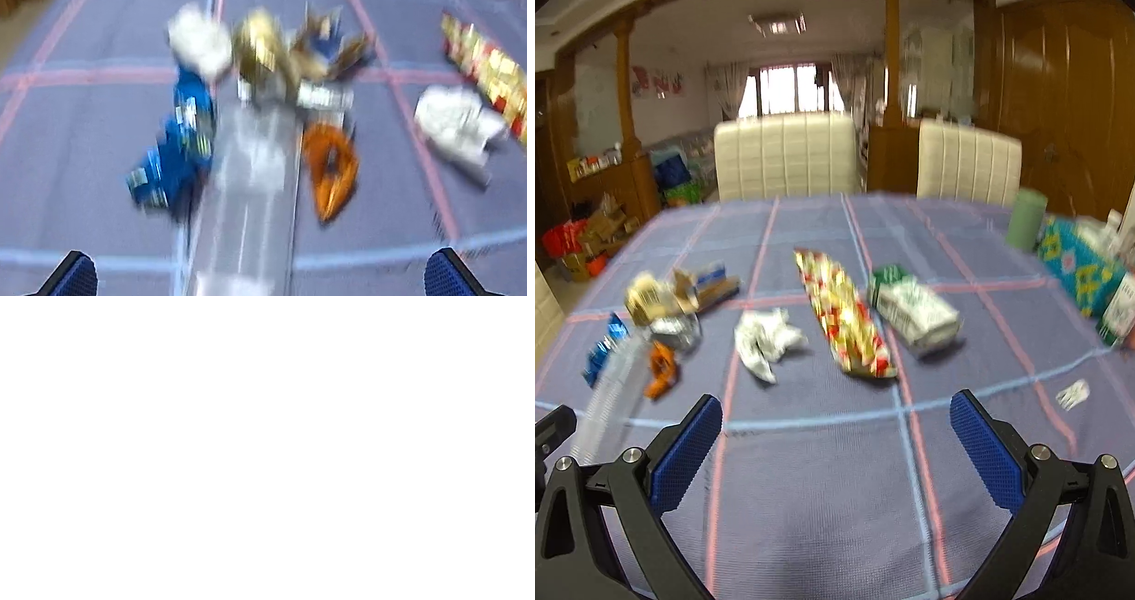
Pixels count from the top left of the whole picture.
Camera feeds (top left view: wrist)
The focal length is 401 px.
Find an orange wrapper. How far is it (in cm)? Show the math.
Pixel: (330, 172)
Edges: (321, 121), (342, 209)
Span in pixels = sqrt((342 - 321)^2 + (209 - 121)^2) = 90 px
Physical span ≈ 5.3 cm
Depth = focal length * physical span / span in pixels = 401 * 5.3 / 90 = 23.6 cm
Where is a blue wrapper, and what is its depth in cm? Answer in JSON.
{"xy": [177, 146], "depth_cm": 21.1}
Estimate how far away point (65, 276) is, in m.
0.09
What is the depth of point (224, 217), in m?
0.22
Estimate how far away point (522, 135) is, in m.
0.28
